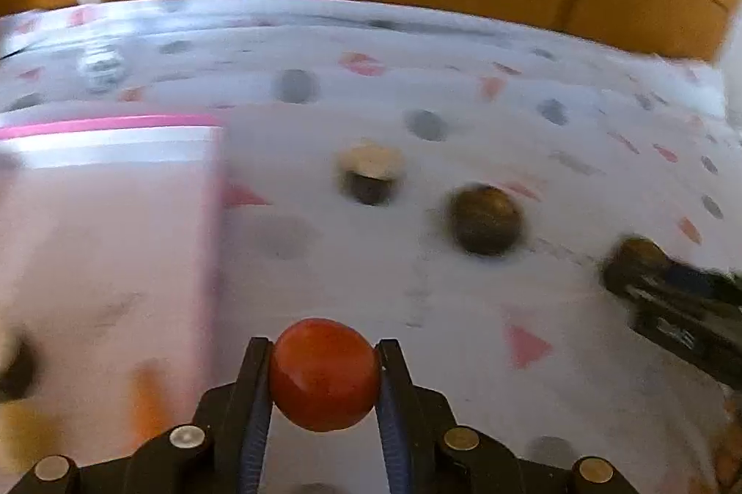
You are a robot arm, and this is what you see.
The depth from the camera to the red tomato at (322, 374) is 9.8 cm.
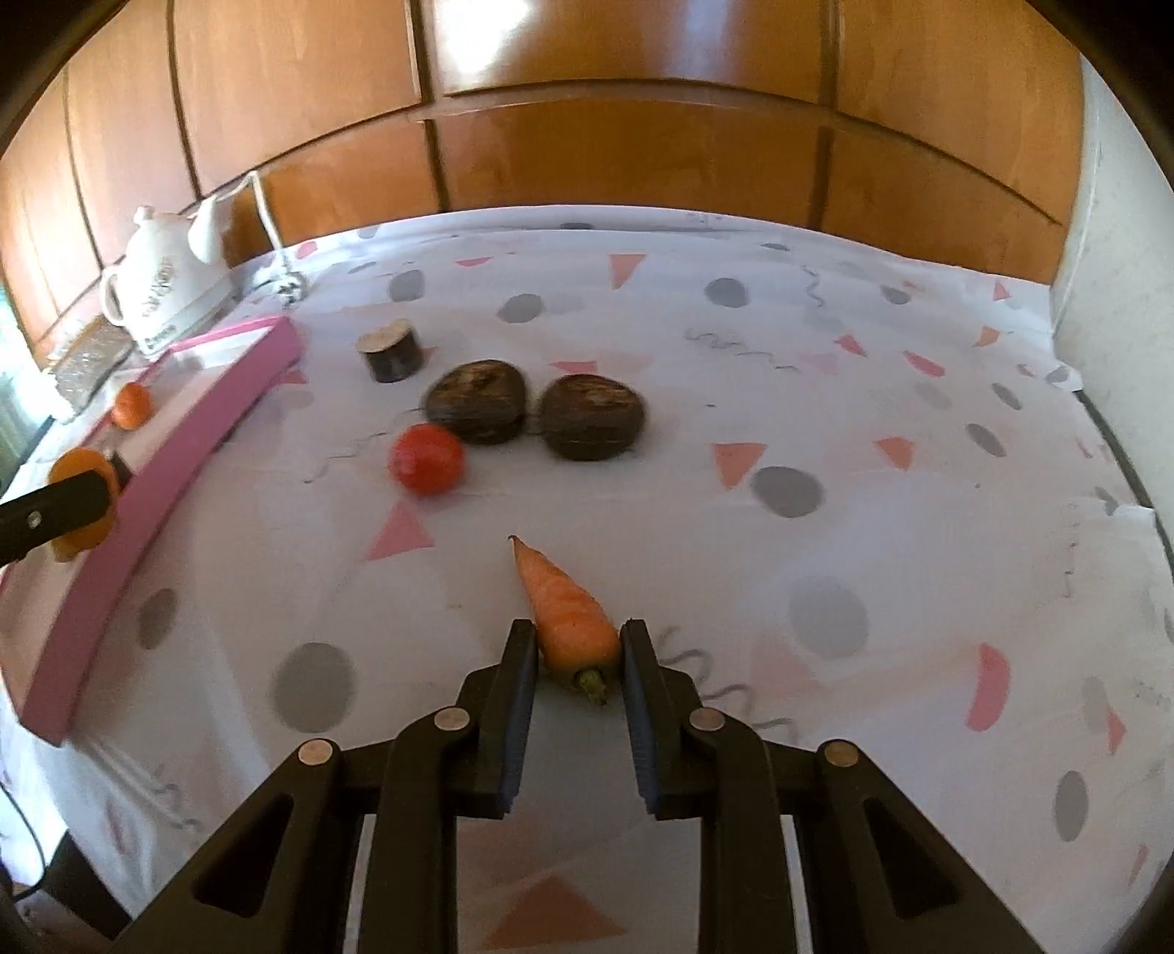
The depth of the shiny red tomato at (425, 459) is 15.6 cm.
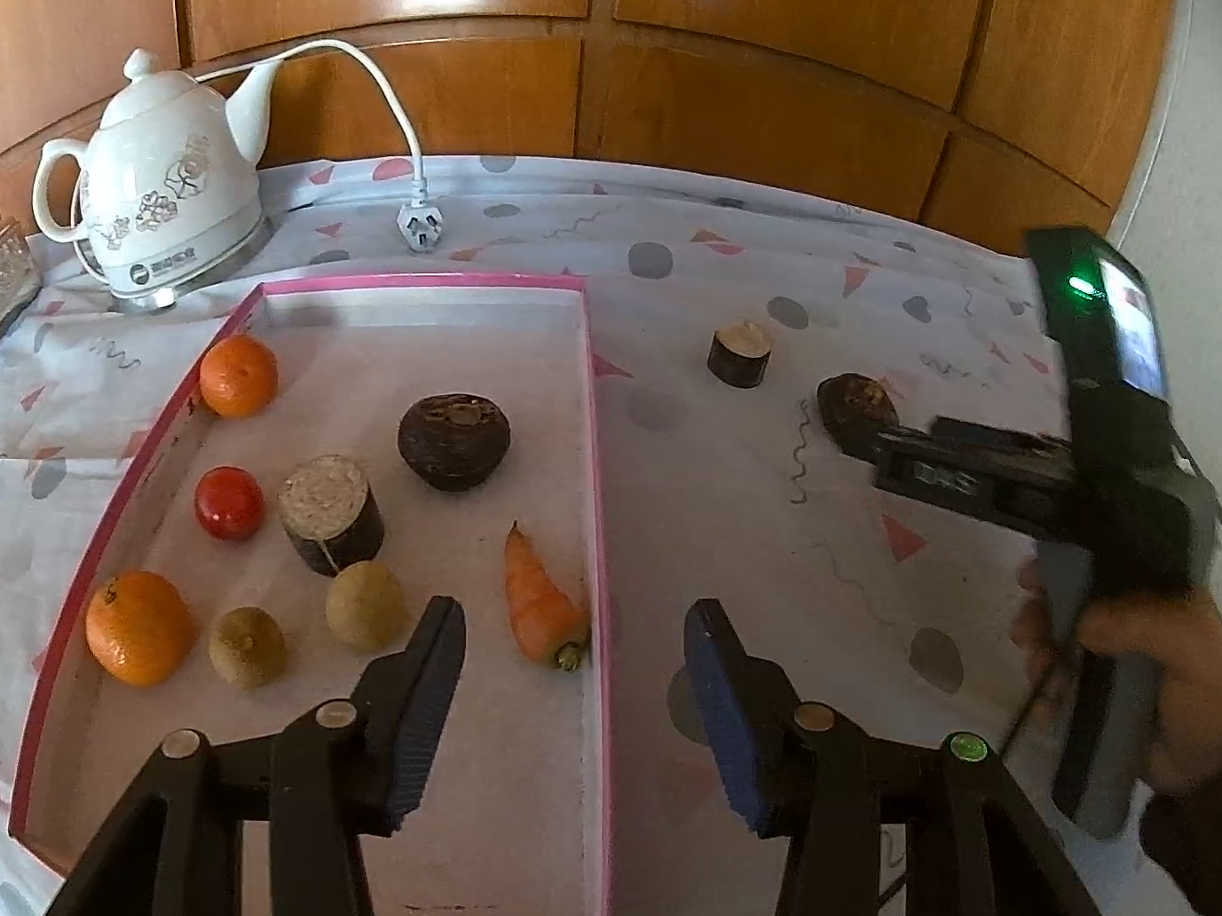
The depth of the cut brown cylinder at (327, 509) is 16.7 cm.
